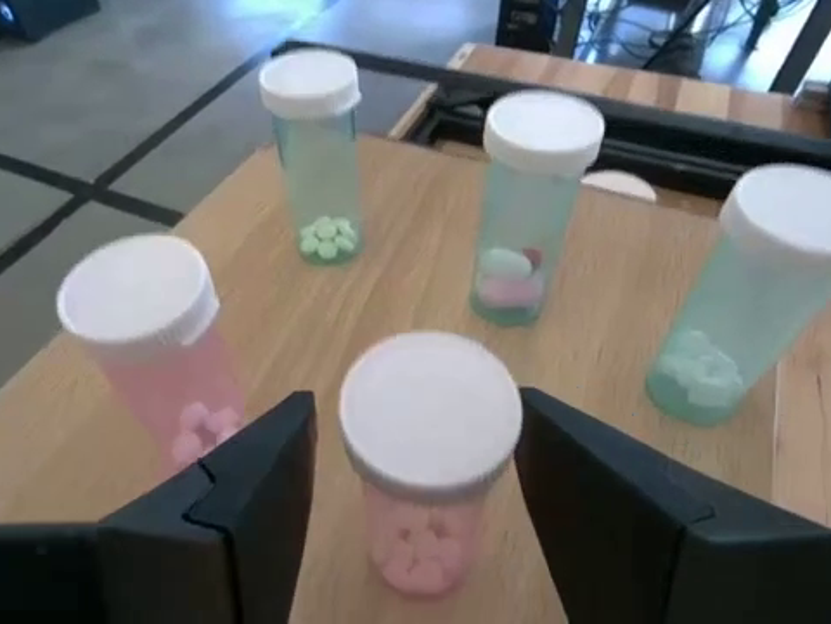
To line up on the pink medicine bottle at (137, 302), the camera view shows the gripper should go up.
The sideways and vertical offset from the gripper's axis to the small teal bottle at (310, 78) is 2.3 centimetres to the left and 6.4 centimetres up.
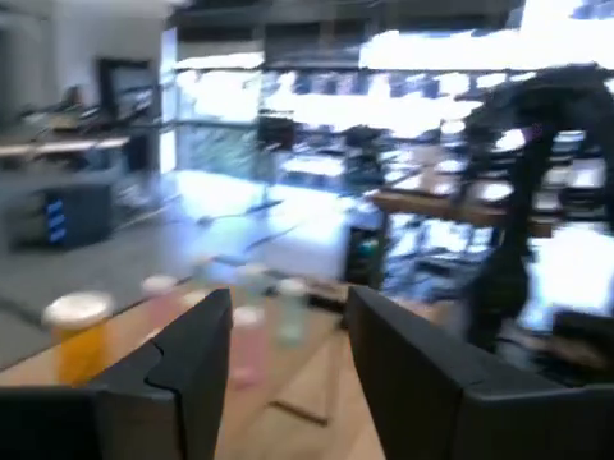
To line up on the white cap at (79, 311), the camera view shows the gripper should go down.
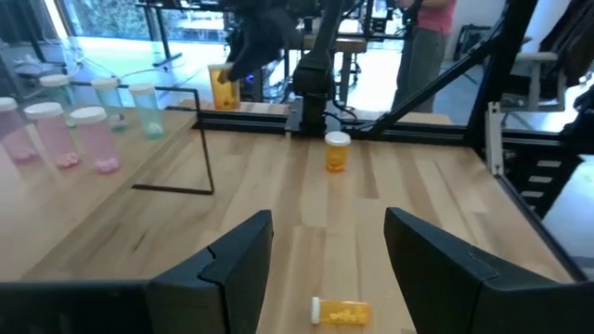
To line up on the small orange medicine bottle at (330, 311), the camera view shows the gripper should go down.
